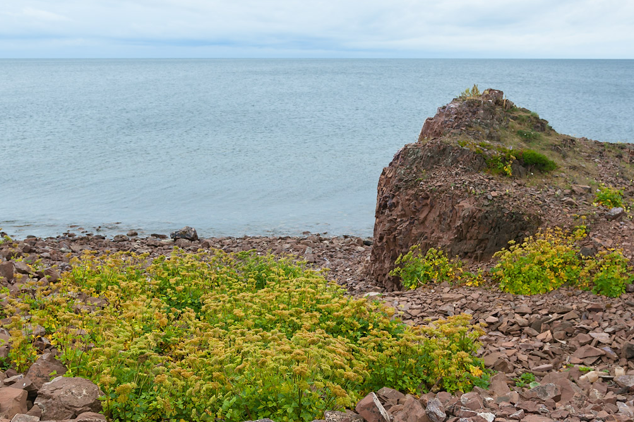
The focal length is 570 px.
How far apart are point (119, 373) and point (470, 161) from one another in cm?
947

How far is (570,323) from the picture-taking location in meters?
8.68

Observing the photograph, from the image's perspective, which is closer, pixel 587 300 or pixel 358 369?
pixel 358 369

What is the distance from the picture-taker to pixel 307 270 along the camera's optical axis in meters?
10.3

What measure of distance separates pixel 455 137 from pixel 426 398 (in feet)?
28.8

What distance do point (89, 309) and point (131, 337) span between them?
200cm

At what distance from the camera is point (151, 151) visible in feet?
125

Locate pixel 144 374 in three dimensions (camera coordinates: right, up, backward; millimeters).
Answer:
(-1871, -1772, -6076)

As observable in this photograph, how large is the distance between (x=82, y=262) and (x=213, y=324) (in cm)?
470

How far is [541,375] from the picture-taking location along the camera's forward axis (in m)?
7.54

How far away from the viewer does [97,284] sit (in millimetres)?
9748

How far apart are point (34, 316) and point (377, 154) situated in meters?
31.4

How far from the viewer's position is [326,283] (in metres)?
10.3

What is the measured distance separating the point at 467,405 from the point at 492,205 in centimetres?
656

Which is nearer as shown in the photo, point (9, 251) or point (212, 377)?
point (212, 377)

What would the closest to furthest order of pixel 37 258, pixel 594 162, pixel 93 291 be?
pixel 93 291, pixel 37 258, pixel 594 162

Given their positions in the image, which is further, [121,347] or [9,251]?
[9,251]

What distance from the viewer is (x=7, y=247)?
42.3ft

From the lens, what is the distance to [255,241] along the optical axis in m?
18.8

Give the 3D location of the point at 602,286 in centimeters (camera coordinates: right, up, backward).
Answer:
(472, -124, -962)

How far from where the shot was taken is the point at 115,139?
4406 centimetres

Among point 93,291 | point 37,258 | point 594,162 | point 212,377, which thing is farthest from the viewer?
point 594,162

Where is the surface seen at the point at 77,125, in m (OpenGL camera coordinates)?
(-22.60, 8.10, -52.93)
